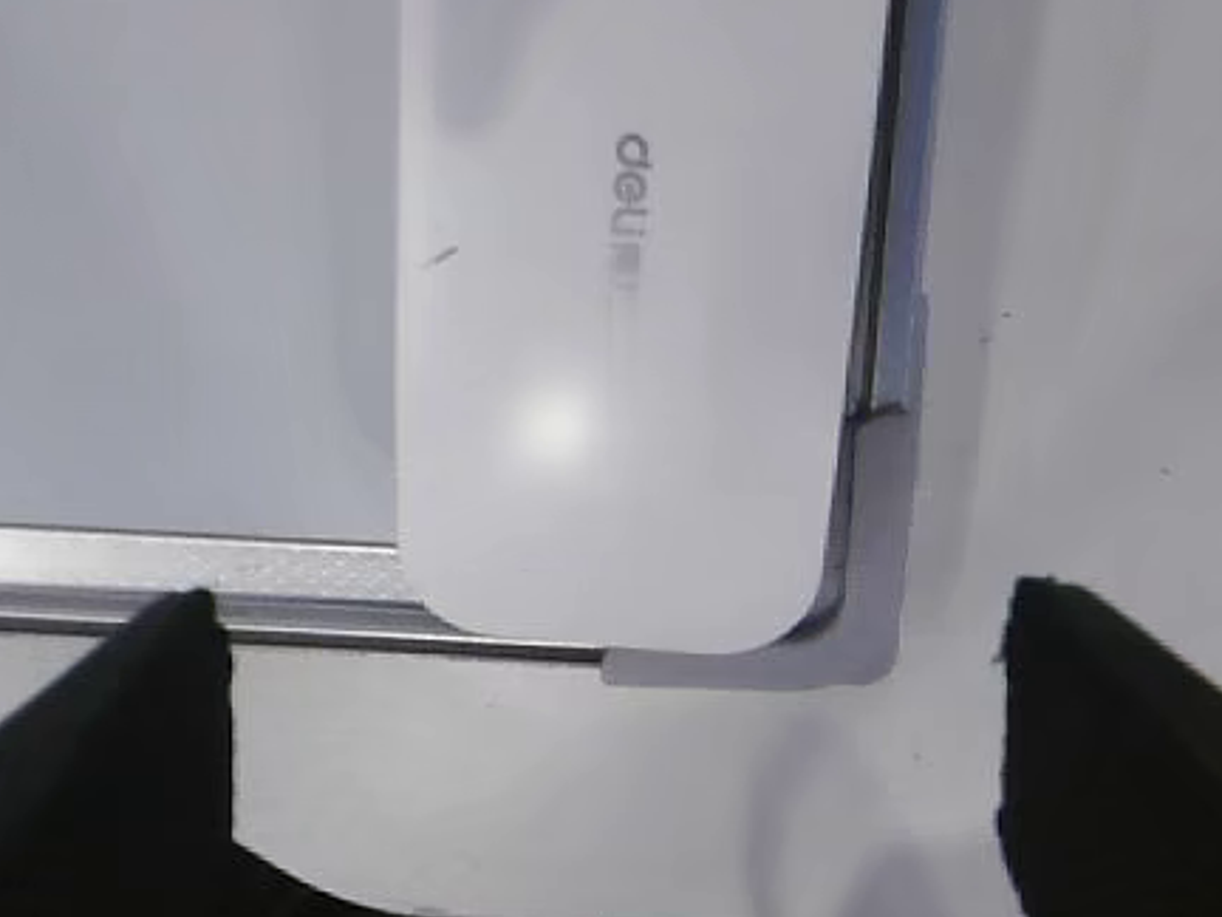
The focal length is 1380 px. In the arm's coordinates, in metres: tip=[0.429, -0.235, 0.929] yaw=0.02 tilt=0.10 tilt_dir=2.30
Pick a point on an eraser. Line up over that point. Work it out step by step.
Eraser: pixel (646, 182)
Going straight down, the gripper lands at: (635, 390)
Gap right in the image ≈ 0.001 m
Gap up in the image ≈ 0.029 m
Image right, in the arm's axes = (cos(yaw), sin(yaw)) = (cos(0.02), sin(0.02)) = (1.000, 0.020)
Image up, in the arm's axes = (-sin(yaw), cos(yaw)) = (-0.020, 1.000)
Move = gap right × image right + gap up × image up = 0.001 × (1.000, 0.020) + 0.029 × (-0.020, 1.000) = (0.000, 0.029) m
Target = tip + move = (0.429, -0.235) + (0.000, 0.029) = (0.429, -0.206) m
Length of the move = √(0.000² + 0.029²) = 0.029 m
Already lined up (within 0.02 m)? 0.029 ≥ 0.02, so no
